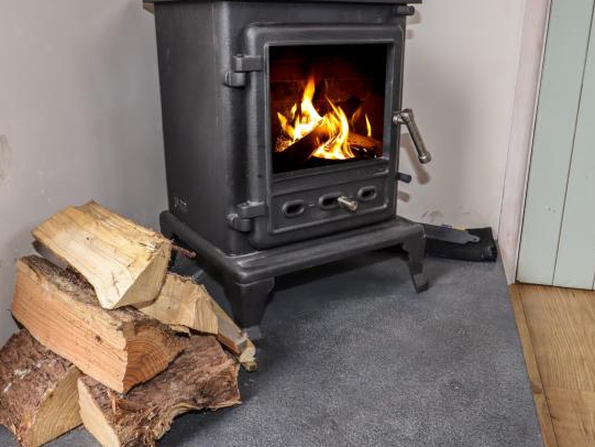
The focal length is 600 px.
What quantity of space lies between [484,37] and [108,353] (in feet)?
4.74

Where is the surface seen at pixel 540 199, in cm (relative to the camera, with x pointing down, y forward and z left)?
(-8, 199, -81)

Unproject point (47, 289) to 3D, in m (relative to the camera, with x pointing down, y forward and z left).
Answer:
(0.12, 1.14, 0.47)

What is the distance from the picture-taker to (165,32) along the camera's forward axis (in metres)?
1.49

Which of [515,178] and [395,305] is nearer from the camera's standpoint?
[395,305]

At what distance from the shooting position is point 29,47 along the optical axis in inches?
48.9

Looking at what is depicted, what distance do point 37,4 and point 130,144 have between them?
47 centimetres

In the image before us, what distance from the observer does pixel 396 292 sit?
1680 mm

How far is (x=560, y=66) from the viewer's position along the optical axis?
5.99ft

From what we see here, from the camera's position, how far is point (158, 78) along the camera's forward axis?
65.3 inches

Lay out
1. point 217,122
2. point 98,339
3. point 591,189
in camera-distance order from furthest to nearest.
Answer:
1. point 591,189
2. point 217,122
3. point 98,339

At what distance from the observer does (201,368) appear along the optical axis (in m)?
1.16

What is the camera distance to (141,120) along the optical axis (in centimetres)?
167

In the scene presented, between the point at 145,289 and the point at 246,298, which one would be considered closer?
the point at 145,289

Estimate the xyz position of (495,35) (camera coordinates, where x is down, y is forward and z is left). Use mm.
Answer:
(-579, 1822, -612)

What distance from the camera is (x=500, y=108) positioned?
74.6 inches

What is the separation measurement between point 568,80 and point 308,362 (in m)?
1.21

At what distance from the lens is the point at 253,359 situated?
131cm

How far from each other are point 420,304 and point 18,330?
0.98m

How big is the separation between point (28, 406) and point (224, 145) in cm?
64

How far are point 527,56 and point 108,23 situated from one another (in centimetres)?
122

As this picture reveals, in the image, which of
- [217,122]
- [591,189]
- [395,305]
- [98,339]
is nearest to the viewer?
[98,339]
